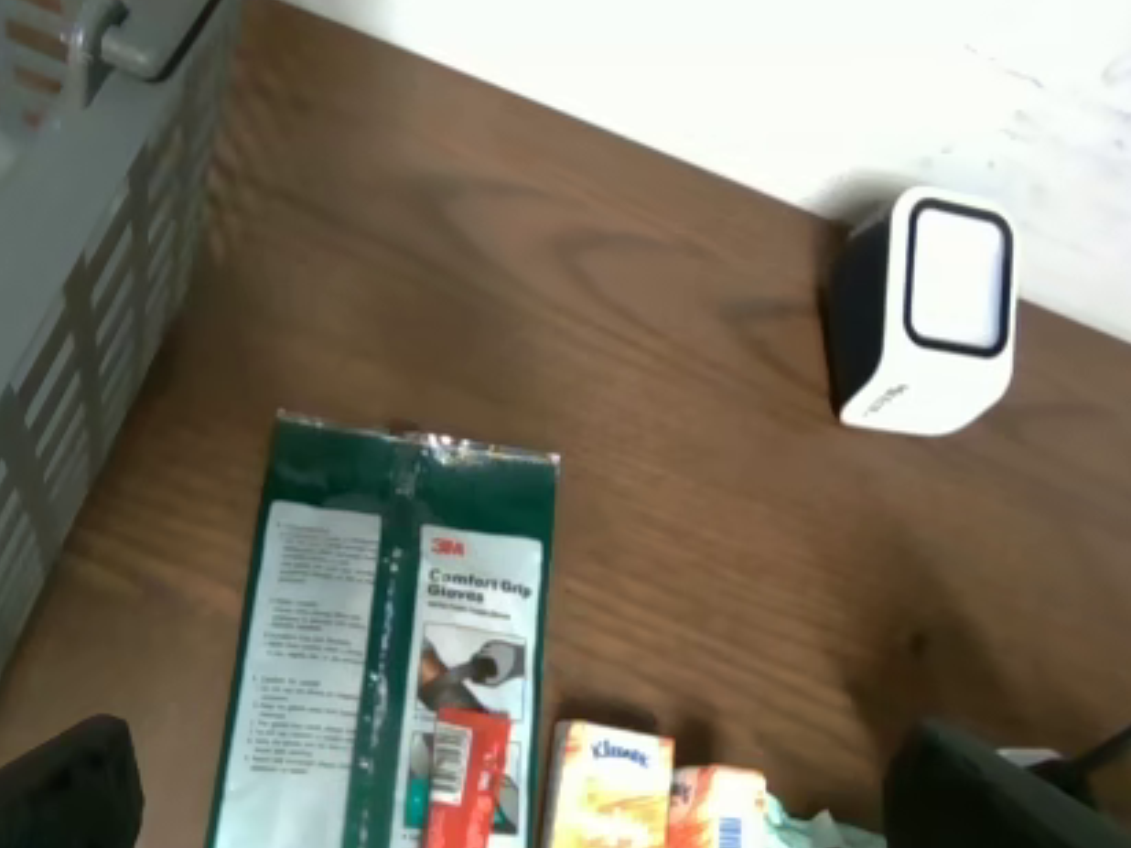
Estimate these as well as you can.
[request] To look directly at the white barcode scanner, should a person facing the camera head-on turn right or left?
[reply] Left.
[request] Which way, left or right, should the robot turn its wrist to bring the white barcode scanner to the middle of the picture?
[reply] Right.
